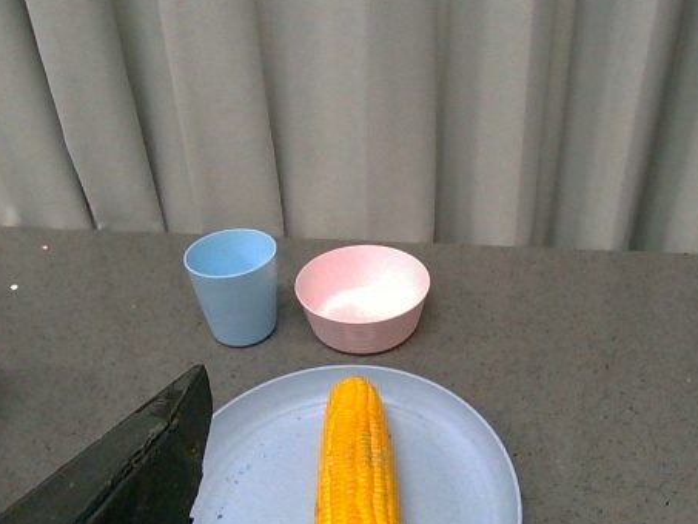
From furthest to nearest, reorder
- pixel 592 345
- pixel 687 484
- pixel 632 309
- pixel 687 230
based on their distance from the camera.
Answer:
pixel 687 230
pixel 632 309
pixel 592 345
pixel 687 484

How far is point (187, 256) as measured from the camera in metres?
0.54

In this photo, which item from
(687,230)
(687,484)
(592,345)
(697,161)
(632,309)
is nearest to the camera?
(687,484)

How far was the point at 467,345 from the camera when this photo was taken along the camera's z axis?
541mm

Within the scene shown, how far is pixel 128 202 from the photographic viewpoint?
0.73 meters

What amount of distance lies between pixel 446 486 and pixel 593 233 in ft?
1.27

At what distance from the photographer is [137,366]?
548 mm

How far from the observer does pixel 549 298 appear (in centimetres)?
59.6

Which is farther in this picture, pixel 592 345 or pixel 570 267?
pixel 570 267

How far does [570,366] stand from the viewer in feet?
1.67

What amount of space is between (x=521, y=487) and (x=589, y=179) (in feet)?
1.21

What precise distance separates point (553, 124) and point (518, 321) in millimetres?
225

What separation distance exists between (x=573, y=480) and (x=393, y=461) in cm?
12.9

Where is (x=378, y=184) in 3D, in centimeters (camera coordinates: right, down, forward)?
(3.2, -8.4, 66.0)

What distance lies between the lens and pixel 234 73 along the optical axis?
24.35 inches

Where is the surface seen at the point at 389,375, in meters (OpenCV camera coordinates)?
(0.031, 0.087, 0.475)

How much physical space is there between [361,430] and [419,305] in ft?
0.52

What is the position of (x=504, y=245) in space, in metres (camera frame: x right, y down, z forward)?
(0.179, -0.019, 0.693)

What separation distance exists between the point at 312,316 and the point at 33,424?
0.23 m

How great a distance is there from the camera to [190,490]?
0.09 meters

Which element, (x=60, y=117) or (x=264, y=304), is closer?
(x=264, y=304)

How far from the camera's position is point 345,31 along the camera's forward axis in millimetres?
577

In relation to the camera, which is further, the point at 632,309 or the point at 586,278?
the point at 586,278
